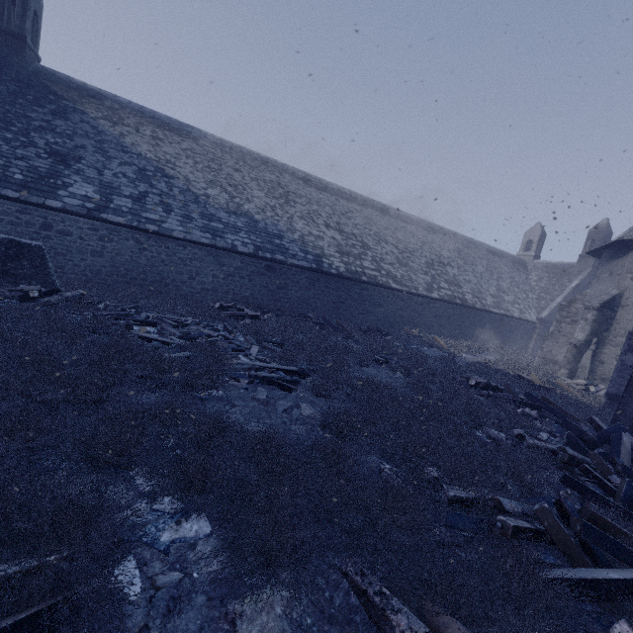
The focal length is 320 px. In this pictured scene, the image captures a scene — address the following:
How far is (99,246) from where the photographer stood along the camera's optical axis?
12.0m

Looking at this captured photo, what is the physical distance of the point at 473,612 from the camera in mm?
2613

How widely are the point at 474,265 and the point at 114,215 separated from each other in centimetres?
2524

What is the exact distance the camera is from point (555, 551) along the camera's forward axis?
137 inches

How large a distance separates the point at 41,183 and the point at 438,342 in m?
19.2

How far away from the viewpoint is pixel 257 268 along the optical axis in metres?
14.8

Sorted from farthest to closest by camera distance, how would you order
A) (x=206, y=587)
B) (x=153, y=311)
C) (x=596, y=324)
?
(x=596, y=324) → (x=153, y=311) → (x=206, y=587)

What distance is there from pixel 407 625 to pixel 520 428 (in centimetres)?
583

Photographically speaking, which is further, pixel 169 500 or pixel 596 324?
pixel 596 324

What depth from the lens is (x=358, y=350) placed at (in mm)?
11773

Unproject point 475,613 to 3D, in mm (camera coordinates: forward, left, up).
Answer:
(2480, -1244, -2329)

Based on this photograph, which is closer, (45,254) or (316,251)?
(45,254)

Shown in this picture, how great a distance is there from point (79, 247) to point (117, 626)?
511 inches

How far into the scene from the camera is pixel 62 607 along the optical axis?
2047 millimetres

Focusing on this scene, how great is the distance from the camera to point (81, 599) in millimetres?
2135

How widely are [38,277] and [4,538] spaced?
9.66m

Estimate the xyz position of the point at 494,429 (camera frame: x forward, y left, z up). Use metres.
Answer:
(7.08, -3.97, -2.53)

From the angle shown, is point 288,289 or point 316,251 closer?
point 288,289

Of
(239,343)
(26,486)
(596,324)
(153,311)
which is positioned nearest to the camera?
(26,486)

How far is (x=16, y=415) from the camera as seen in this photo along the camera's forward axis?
12.4 feet

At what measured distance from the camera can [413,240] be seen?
23797mm

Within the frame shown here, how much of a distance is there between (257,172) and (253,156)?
1664 mm

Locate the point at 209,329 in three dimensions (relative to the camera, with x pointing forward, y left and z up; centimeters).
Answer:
(1048, 355, -44)
